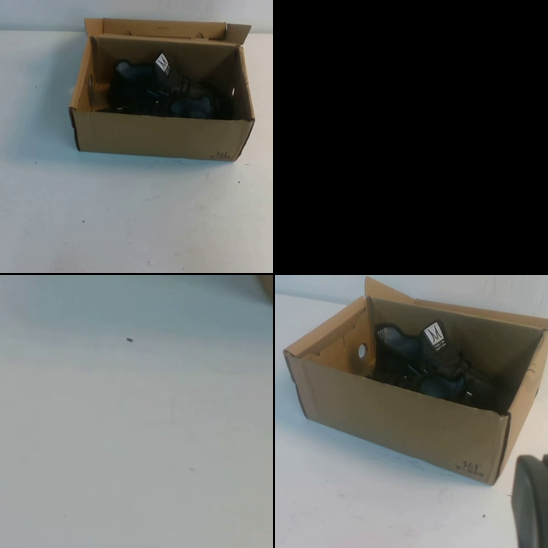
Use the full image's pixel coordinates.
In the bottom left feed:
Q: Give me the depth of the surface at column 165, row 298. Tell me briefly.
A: Depth: 405 millimetres.
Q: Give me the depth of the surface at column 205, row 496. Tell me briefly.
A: Depth: 303 millimetres.
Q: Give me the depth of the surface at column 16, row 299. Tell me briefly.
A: Depth: 379 millimetres.
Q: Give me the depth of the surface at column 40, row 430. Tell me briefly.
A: Depth: 313 millimetres.
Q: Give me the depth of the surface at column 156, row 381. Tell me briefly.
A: Depth: 352 millimetres.
